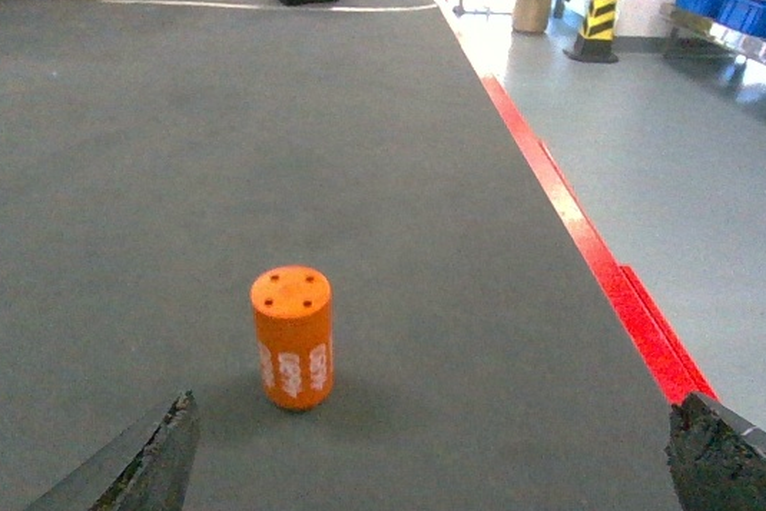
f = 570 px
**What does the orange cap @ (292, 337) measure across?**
4.2 cm

